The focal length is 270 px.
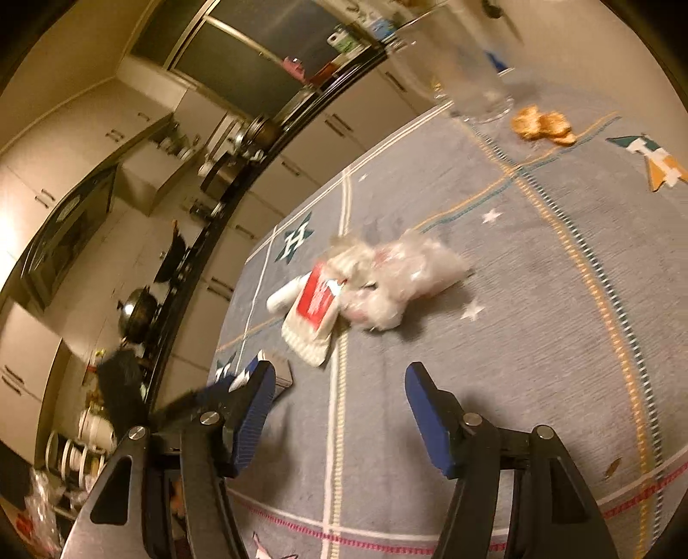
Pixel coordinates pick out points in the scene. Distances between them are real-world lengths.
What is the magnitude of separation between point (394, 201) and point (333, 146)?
124.9cm

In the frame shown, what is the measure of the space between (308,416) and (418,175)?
0.281 meters

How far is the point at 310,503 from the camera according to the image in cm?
16.4

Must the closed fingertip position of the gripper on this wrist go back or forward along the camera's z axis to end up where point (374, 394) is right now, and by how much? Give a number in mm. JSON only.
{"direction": "forward", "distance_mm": 53}

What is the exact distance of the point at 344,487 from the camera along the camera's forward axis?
0.155 m

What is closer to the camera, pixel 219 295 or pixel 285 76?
pixel 219 295

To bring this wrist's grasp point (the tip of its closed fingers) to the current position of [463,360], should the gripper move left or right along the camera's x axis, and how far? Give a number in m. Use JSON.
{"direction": "right", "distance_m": 0.075}

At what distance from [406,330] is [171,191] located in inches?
86.38

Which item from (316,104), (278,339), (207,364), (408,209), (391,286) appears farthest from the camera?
(316,104)

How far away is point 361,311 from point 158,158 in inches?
77.69

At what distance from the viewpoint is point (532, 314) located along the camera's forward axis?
0.407 ft

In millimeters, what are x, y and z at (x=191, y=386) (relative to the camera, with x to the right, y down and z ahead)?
(-598, 363, 904)

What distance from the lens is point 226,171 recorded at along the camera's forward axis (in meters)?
1.437

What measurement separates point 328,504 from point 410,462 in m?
0.077

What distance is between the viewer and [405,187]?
281 mm

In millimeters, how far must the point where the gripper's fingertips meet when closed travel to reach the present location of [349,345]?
98

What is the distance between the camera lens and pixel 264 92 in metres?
1.474

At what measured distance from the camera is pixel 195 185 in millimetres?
1847

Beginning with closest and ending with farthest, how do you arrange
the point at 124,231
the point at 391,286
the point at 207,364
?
1. the point at 391,286
2. the point at 207,364
3. the point at 124,231

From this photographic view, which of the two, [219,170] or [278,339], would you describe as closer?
[278,339]

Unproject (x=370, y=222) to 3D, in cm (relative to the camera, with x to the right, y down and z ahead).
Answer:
(3.6, -8.7, 29.8)

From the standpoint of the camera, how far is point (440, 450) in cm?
6.8

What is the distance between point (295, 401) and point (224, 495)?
7.90 inches

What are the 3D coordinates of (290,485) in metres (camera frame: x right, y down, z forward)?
(-0.044, 0.167, 0.188)

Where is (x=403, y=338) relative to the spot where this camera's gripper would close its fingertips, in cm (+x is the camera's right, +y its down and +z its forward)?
(4.7, -0.6, 6.0)

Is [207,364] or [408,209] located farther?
[207,364]

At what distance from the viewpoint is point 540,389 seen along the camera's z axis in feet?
0.335
